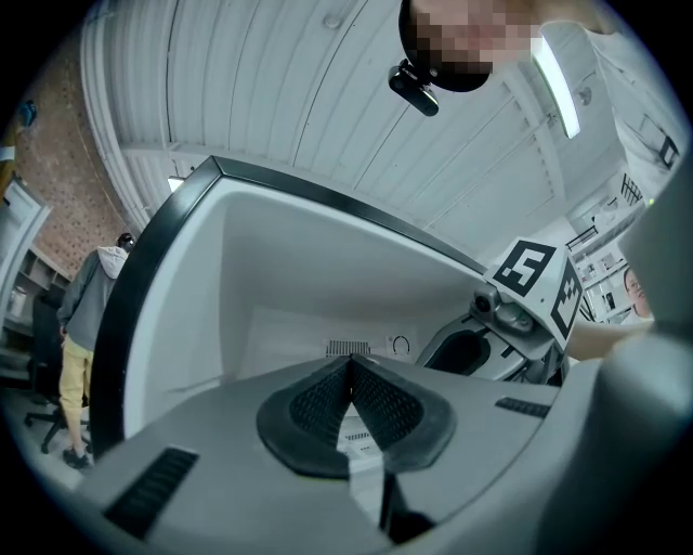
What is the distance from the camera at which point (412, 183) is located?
171.4 cm

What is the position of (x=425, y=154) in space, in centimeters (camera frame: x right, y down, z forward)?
(81.2, -128.6, 138.9)

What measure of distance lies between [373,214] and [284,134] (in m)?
1.806

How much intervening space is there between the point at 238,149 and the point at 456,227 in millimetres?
3116

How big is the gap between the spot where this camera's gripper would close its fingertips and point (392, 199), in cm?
217.4

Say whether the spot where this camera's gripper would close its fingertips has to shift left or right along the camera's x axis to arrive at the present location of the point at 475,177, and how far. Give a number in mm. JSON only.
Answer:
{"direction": "right", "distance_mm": 1569}

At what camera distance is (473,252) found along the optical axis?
2.792 meters

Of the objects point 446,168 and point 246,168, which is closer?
point 246,168

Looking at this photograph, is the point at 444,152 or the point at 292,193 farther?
the point at 444,152

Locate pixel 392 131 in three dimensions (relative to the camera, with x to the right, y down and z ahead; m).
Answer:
(0.424, -1.372, 1.218)

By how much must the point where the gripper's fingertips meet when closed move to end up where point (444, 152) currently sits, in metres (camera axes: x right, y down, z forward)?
(1.017, -1.373, 1.225)

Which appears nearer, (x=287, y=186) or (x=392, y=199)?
(x=287, y=186)

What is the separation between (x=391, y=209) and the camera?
1982 millimetres

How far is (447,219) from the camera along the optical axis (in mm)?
2173

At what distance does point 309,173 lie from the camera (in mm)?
1566

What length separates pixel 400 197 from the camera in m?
1.901

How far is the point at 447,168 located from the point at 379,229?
83.97 inches

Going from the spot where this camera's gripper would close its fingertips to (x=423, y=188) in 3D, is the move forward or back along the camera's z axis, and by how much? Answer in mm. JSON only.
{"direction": "forward", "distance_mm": 1645}

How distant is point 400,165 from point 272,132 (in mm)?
1340

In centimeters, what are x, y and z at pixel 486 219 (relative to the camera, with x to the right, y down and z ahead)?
(224.1, -92.3, 209.1)

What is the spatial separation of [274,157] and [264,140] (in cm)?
20.7

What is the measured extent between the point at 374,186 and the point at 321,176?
624 millimetres

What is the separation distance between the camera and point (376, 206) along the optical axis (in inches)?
72.55

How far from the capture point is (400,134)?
1.238 m

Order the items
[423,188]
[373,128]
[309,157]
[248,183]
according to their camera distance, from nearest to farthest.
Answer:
[248,183]
[373,128]
[309,157]
[423,188]

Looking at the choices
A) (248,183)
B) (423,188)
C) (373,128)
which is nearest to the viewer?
(248,183)

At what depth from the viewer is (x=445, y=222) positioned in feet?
7.328
